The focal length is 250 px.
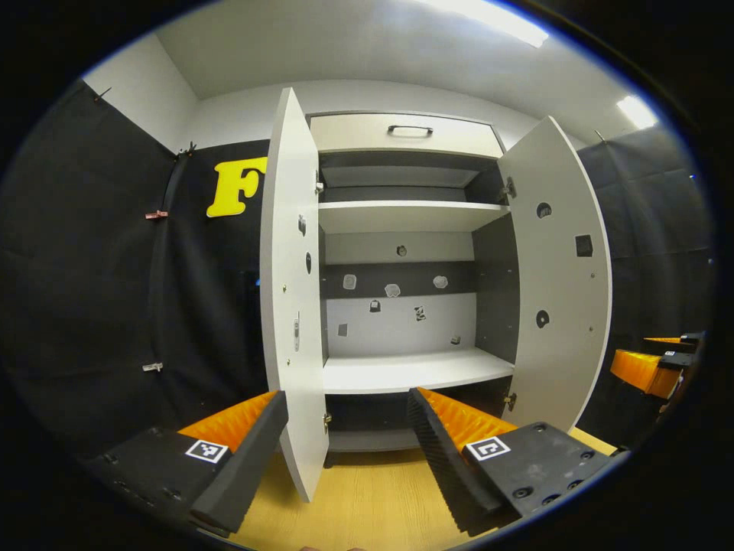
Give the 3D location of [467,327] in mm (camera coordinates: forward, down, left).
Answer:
(759, 194, -341)

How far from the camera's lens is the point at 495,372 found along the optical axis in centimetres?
50.0

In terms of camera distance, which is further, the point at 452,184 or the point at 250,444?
the point at 452,184

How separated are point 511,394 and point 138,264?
1.298 metres

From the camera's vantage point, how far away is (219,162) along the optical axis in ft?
2.615

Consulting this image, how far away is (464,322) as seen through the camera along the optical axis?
0.760 meters

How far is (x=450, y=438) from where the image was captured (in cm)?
7.6

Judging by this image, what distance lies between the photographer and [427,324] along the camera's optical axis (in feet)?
2.486

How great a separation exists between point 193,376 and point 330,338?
1.983 ft

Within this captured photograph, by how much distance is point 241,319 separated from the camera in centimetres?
76.1

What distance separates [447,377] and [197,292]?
2.850 ft

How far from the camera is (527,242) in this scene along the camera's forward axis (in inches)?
17.76

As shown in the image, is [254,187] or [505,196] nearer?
[505,196]

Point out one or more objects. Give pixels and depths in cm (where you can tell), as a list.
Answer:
- white shoe cabinet (404, 133): 49.0 cm
- floor (368, 501)

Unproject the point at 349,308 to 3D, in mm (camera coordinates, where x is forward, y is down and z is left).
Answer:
(753, 118, 53)

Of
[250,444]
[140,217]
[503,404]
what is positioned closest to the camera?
[250,444]

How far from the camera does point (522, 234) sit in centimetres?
46.8

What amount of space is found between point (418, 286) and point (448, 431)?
69.2cm
